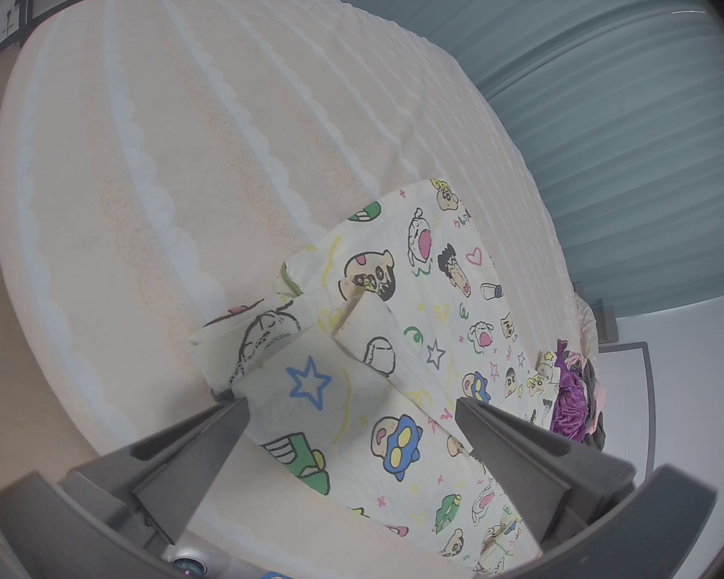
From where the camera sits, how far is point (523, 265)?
0.418m

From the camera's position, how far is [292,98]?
0.161m

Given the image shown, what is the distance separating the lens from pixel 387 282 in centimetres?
17.4

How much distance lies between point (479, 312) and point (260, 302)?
0.240m

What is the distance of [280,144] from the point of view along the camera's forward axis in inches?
5.67

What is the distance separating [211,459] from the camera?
0.188 feet

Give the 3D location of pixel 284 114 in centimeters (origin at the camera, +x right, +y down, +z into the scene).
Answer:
(-6.2, -14.3, 15.2)

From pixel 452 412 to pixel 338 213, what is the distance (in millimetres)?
175

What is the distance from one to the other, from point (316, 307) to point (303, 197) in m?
0.078

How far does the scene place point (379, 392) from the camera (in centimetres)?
13.7

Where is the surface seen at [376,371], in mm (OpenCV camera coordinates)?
(9, 51, 138)

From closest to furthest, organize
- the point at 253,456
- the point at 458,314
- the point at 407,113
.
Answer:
the point at 253,456
the point at 458,314
the point at 407,113

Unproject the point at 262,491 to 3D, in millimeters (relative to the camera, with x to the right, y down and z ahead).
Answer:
(-52, 107, 89)

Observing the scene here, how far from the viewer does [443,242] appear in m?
0.237

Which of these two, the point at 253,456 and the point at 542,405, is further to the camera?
the point at 542,405

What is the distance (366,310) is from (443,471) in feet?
0.545

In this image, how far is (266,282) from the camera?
12.1 centimetres

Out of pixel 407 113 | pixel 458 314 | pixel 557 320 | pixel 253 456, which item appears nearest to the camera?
pixel 253 456

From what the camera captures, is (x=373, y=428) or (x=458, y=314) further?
(x=458, y=314)

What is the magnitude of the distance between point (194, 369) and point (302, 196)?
12.4 centimetres

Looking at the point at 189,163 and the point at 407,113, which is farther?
the point at 407,113

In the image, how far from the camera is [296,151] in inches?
5.95

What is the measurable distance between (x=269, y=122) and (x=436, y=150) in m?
0.239
